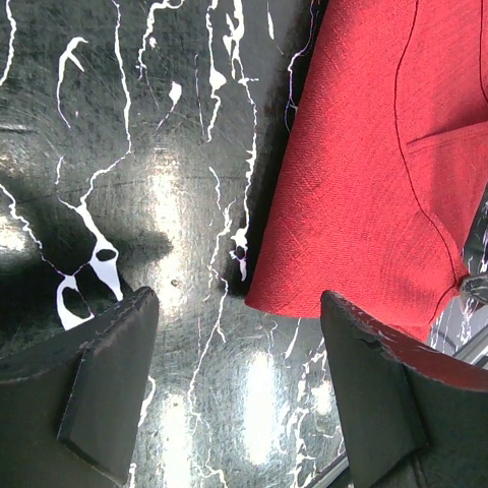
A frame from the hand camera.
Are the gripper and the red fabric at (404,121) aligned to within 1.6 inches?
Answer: No.
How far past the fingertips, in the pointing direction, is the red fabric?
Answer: Approx. 5.6 inches.
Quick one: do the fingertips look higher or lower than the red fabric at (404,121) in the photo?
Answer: Lower.
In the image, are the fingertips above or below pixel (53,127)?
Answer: Below.
